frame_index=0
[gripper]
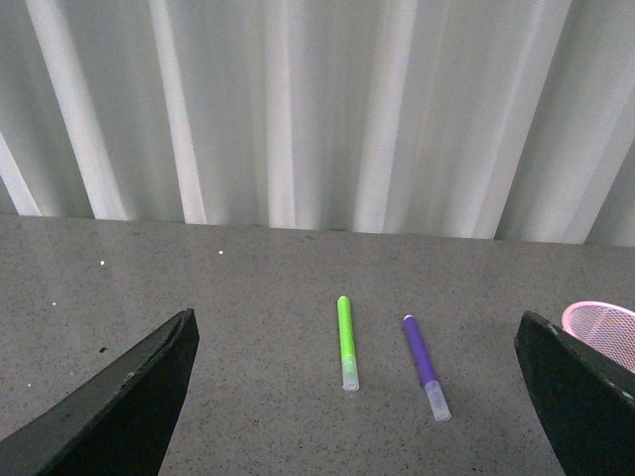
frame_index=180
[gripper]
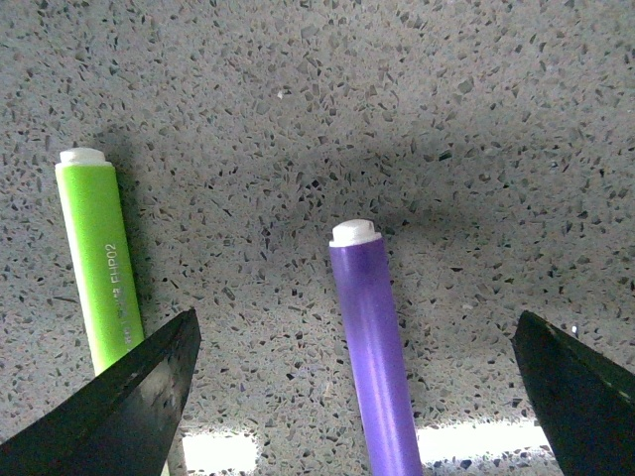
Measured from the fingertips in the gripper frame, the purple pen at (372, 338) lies 7 mm to the right, 10 mm down and 6 mm forward.
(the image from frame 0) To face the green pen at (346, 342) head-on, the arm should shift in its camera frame down.
